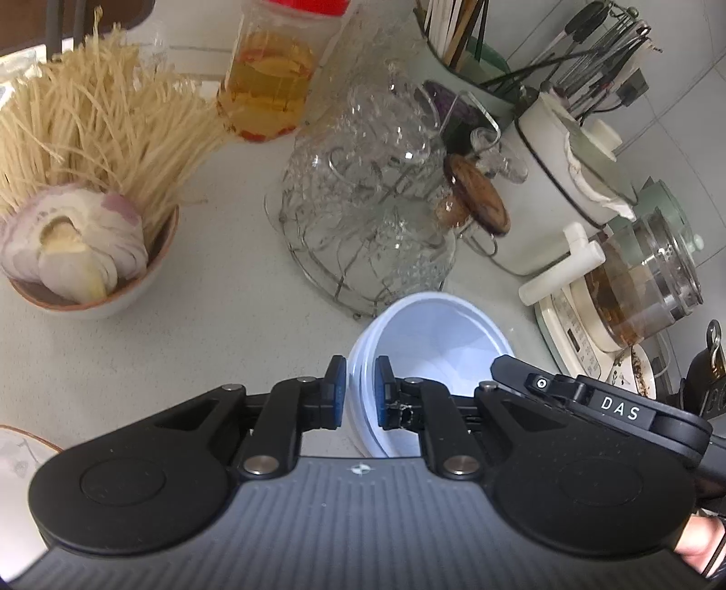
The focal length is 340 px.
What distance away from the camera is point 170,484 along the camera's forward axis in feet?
0.16

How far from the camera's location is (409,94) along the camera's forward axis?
0.23m

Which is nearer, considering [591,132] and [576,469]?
[576,469]

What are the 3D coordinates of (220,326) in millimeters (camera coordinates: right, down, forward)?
(-97, 28, 218)

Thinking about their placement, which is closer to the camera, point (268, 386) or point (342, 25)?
point (268, 386)

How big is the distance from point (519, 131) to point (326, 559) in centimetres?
40.2

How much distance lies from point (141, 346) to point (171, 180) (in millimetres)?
107

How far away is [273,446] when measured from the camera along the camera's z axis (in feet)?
0.22

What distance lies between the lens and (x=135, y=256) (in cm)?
13.0

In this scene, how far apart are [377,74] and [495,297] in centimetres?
28.1

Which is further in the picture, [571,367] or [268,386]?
[571,367]

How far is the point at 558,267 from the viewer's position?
0.33 metres

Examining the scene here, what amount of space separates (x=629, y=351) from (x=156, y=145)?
59.8 cm

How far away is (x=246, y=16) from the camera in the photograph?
8.63 inches

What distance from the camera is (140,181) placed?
14.4cm

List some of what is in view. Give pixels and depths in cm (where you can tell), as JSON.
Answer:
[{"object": "patterned plate", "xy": [17, 459]}, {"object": "ceramic bowl", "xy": [113, 299], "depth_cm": 13.3}, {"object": "red-lidded jar", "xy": [268, 76], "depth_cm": 27.1}]

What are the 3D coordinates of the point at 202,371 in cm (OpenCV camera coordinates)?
(-10.3, 5.5, 19.9)

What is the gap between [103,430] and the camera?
0.15m
